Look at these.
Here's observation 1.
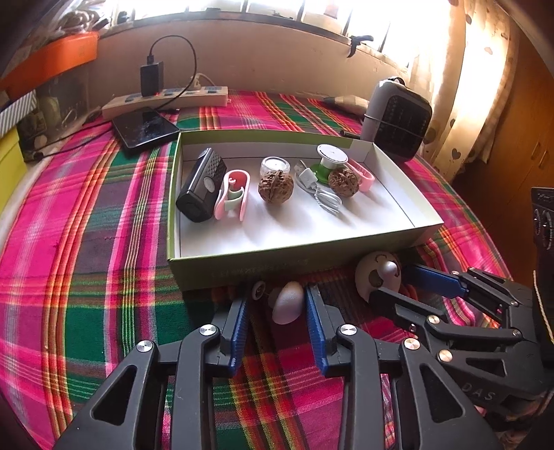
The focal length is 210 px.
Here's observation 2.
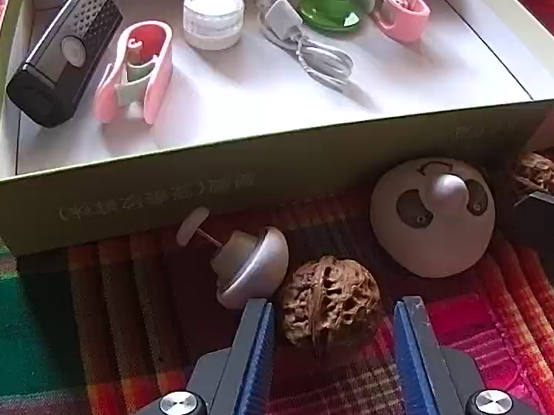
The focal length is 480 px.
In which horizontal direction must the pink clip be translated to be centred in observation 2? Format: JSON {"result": "left"}
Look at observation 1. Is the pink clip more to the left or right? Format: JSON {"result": "right"}
